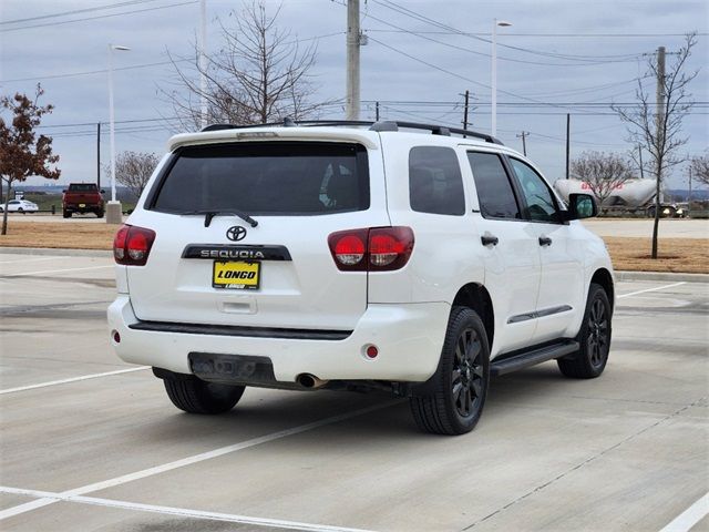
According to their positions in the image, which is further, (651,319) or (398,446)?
(651,319)

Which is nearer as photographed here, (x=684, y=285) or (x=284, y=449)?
(x=284, y=449)

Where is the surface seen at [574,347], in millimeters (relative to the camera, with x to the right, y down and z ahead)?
(1755, 650, 8875)

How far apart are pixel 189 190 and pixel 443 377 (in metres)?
2.02

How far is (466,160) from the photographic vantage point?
7641mm

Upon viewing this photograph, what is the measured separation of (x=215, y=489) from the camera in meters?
5.82

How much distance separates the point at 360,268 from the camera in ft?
21.1

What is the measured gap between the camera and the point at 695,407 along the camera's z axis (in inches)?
323

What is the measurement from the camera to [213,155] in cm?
720

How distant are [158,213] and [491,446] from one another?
2.57 m

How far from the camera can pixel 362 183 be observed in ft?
21.8

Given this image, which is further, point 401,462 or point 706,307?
point 706,307

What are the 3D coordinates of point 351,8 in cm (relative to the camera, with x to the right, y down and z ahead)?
(-6, -557, 2403)

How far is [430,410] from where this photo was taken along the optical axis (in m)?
6.92

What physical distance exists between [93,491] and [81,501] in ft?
0.62

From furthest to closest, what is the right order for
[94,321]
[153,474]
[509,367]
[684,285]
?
1. [684,285]
2. [94,321]
3. [509,367]
4. [153,474]

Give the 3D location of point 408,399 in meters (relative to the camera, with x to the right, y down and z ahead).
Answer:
(0.41, 1.02, 8.49)

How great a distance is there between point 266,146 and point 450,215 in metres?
1.25

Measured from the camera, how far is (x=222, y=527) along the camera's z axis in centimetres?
513

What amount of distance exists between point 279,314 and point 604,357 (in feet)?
13.3

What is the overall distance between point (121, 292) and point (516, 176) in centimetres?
312

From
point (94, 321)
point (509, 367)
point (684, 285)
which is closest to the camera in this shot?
point (509, 367)

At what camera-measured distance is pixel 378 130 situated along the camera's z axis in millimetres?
6895
